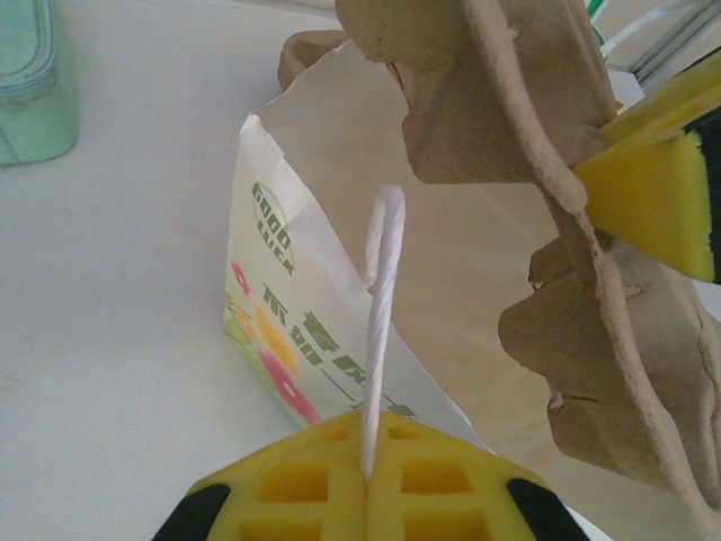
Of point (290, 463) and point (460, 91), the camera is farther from point (460, 91).
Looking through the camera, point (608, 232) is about 11.5cm away.
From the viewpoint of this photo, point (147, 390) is 33.9cm away.
